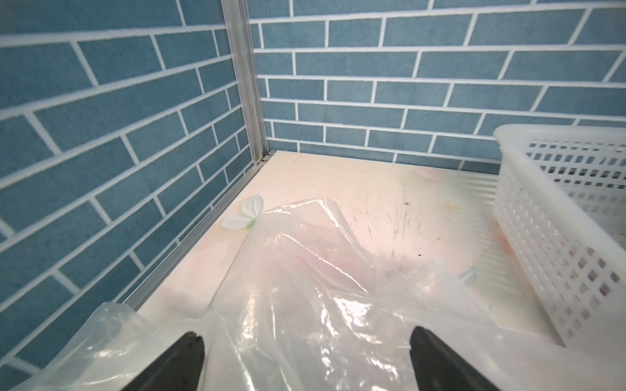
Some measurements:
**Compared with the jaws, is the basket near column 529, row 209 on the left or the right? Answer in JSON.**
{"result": "right"}

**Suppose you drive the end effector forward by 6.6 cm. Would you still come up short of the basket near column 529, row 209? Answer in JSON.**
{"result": true}

